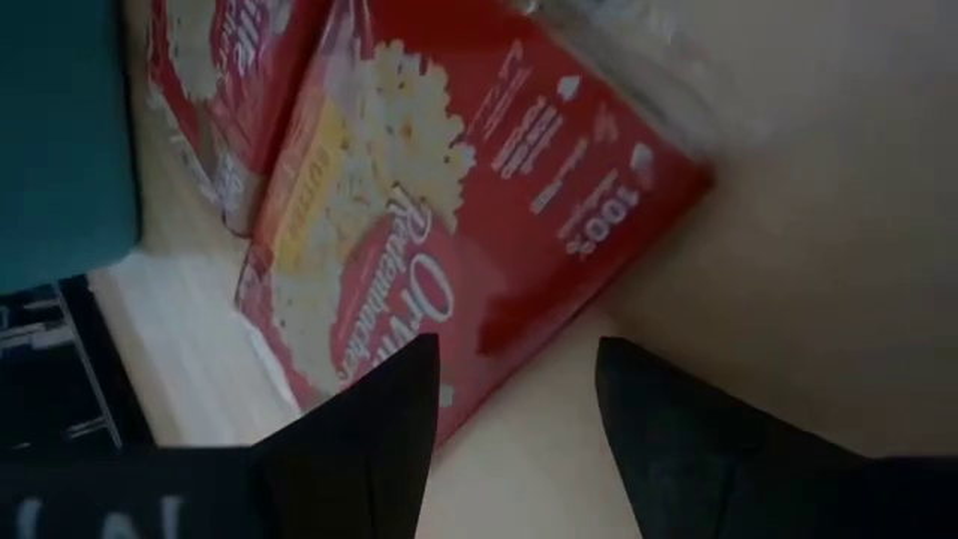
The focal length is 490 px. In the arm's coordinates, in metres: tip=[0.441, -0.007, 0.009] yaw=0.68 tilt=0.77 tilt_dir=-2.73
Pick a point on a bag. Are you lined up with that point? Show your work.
Bag: at (451, 241)
Going straight down, the gripper lands at: (527, 358)
Gap right in the image: about -0.014 m
Gap up in the image: about 0.026 m
Image right, in the arm's axes = (cos(yaw), sin(yaw)) = (cos(0.68), sin(0.68)) = (0.778, 0.629)
Image up, in the arm's axes = (-sin(yaw), cos(yaw)) = (-0.629, 0.778)
Move = gap right * image right + gap up * image up = -0.014 * (0.778, 0.629) + 0.026 * (-0.629, 0.778) = (-0.027, 0.011) m
Goal = tip + move = (0.441, -0.007) + (-0.027, 0.011) = (0.414, 0.004) m
Length of the move = sqrt((-0.027)^2 + 0.011^2) = 0.029 m
Lined up (within 0.02 m)? 0.029 >= 0.02, so no
